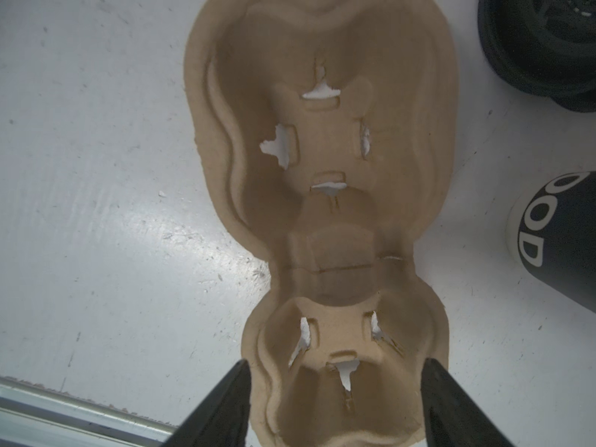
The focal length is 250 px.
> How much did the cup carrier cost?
Can't tell from the photo
> Please tell me the depth of the point at x=74, y=24 as seen from the camera. Tell me briefly.
14.0 centimeters, roughly.
> Compute the depth of the point at x=434, y=310 in camera coordinates. Answer in a sentence.
It's about 10.6 centimeters away.
> Does the gap between the lens and the tan cup carrier located at x=319, y=216 exceed 7.3 centimeters? Return a boolean.
true
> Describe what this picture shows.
A tan molded-pulp cup carrier with two holders lies on a scuffed white surface between dark gripper fingers, with a black item with white lettering and a round black object at the right.
> Could you check which is nearer to the camera, the point at x=281, y=114 or the point at x=425, y=350? Answer in a sentence.
The point at x=425, y=350 is nearer.
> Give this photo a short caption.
Cardboard cup carrier on a white surface
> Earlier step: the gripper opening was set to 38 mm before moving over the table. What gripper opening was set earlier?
38 mm
